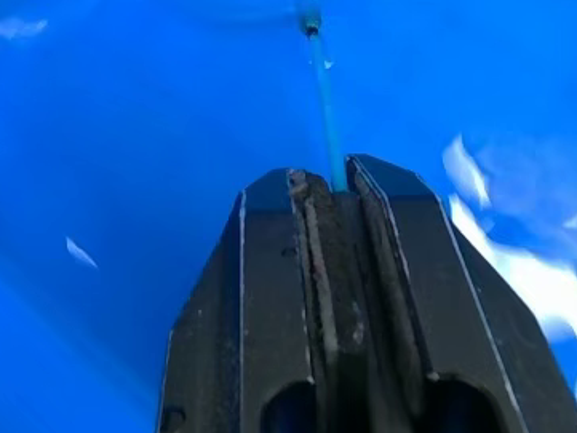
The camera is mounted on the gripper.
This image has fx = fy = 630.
the spot at column 304, row 258 vs the spot at column 433, row 127 nearer camera: The spot at column 304, row 258
more distant: the spot at column 195, row 317 or the spot at column 413, row 64: The spot at column 413, row 64
estimated depth of the spot at column 66, row 29: 164 mm
lens-to-spot at column 344, row 405 distance: 63 mm
the spot at column 557, row 96 depth from viewpoint: 139 mm
Euclidean distance the spot at column 195, row 317 to the spot at column 304, row 258: 13 mm
